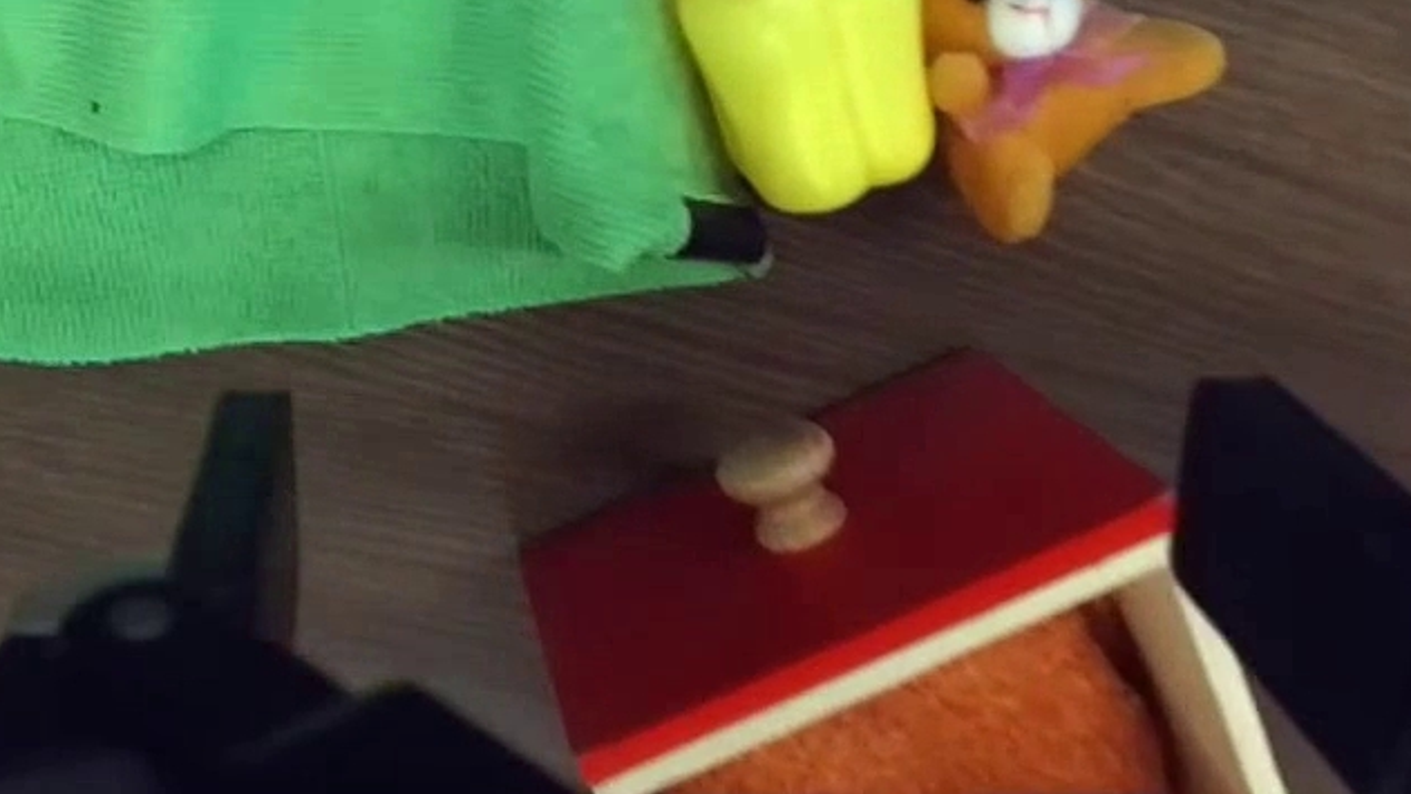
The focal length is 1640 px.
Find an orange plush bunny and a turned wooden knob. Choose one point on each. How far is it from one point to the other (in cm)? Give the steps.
Orange plush bunny: at (1052, 65), depth ≈ 31.1 cm
Turned wooden knob: at (772, 473), depth ≈ 30.6 cm
Gap across the image ≈ 9.4 cm
Depth gap = 31.1 - 30.6 = 0.5 cm
Distance = √(gap across the image² + depth gap²) = √(9.4² + 0.5²) = 9.4 cm
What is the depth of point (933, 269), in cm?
36.4
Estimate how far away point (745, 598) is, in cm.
29.6
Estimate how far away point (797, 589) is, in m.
0.29
